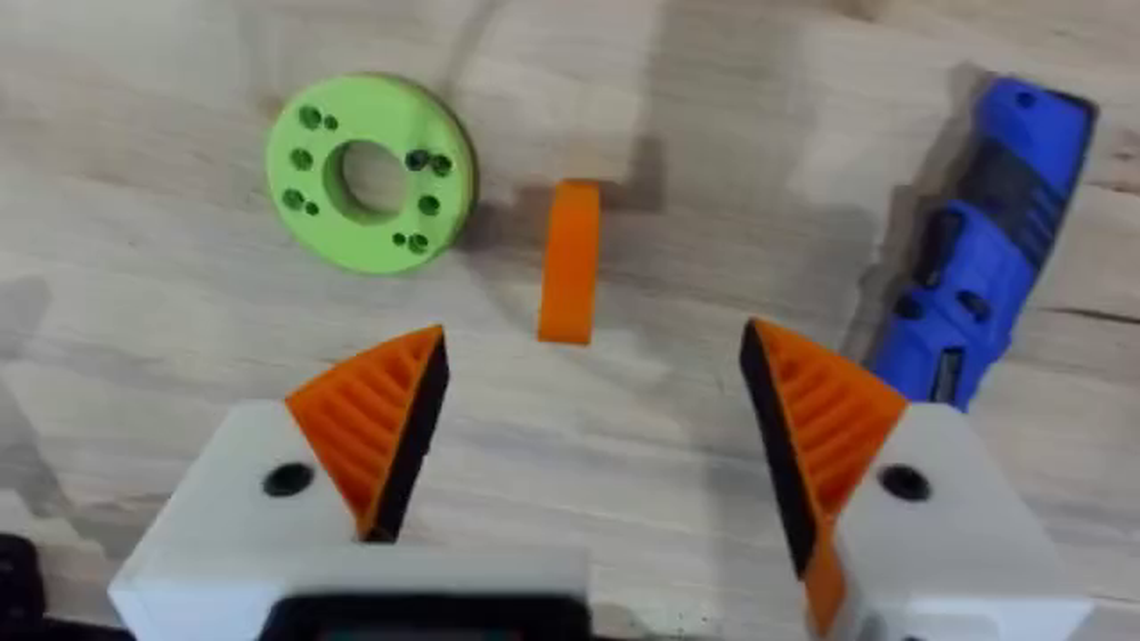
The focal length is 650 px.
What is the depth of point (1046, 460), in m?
0.361
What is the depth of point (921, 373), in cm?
29.5
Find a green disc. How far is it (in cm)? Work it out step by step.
Pixel: (374, 109)
Edges: (268, 174), (474, 174)
Size in pixels = 474 - 268 = 206 px
Actual size ≈ 9.0 cm
Depth = focal length × actual size / size in pixels = 650 × 9.0 / 206 = 28.4 cm
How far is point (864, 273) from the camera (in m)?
0.318
